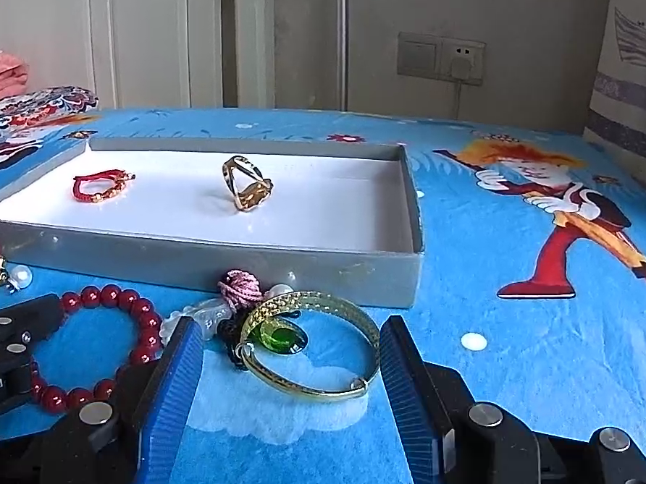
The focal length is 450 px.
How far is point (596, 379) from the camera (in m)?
0.160
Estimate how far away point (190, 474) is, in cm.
13.4
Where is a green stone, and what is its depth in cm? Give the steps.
Location: (281, 337)
Endpoints: (259, 325), (304, 348)
Size in pixels = √((304 - 259)² + (348 - 325)²) = 51 px
Physical size ≈ 2.2 cm
Distance from the camera = focal length · physical size / size in pixels = 450 · 2.2 / 51 = 19.4 cm
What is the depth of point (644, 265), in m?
0.241
